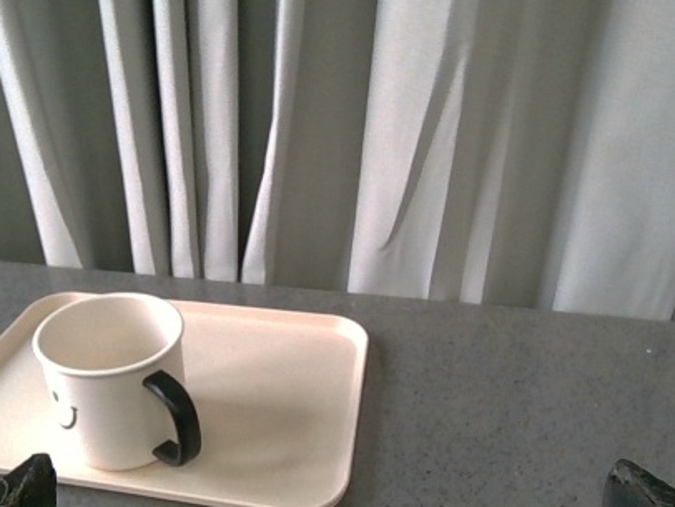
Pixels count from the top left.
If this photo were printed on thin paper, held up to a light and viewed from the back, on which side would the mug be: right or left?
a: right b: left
a
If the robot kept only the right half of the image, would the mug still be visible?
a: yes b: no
b
